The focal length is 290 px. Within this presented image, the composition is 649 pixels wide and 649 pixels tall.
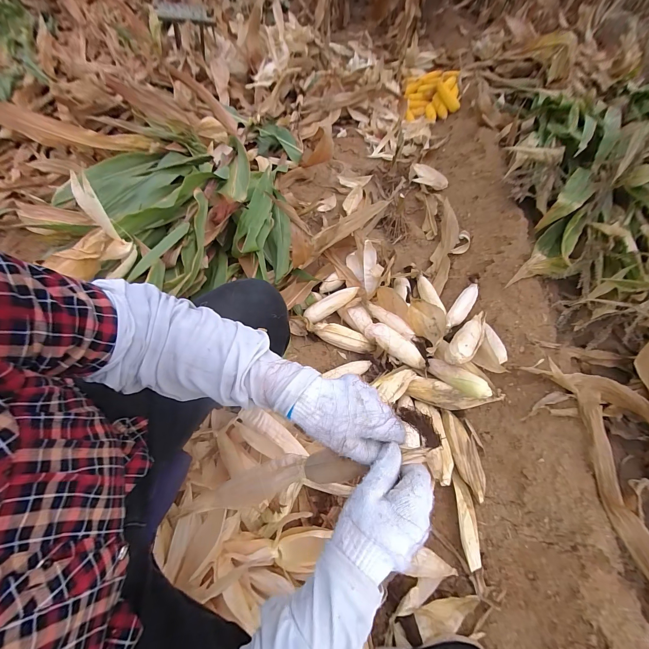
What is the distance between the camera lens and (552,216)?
97.6 centimetres

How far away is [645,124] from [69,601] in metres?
1.674

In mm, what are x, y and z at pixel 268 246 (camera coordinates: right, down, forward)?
(-203, -283, 1049)

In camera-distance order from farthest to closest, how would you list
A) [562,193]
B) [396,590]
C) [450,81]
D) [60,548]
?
[450,81] > [562,193] > [396,590] > [60,548]

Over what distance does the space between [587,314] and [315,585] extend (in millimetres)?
1036

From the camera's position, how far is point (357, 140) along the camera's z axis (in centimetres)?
149.2

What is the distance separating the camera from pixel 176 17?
170.3 centimetres

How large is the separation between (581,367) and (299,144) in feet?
4.239

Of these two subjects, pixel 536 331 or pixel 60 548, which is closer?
pixel 60 548

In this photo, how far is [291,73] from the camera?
5.175 feet

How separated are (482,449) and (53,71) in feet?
7.949

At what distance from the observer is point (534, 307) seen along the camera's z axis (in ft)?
2.856

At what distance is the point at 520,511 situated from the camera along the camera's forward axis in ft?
2.206

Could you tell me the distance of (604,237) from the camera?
920 mm

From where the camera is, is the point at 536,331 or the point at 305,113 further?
the point at 305,113

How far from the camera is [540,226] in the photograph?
101.3cm

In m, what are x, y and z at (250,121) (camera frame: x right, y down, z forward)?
(-0.305, -0.835, 1.194)

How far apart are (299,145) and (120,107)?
784 mm

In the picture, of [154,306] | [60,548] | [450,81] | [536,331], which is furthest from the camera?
[450,81]

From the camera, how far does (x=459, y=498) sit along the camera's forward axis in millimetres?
694

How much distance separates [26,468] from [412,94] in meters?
2.387

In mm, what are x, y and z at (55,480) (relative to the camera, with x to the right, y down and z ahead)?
(-203, 118, 219)

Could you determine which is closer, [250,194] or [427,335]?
[427,335]
